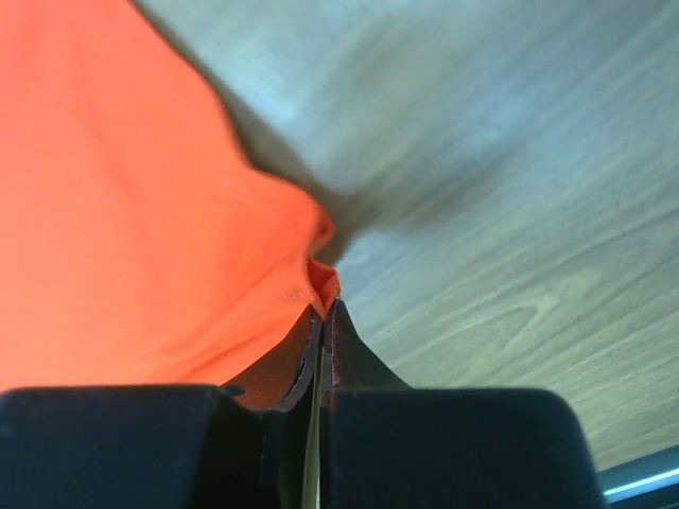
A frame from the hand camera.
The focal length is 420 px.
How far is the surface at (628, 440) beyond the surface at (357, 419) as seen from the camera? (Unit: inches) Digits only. 7.1
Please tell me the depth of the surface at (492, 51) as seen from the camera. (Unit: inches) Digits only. 5.4
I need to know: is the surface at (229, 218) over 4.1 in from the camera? yes
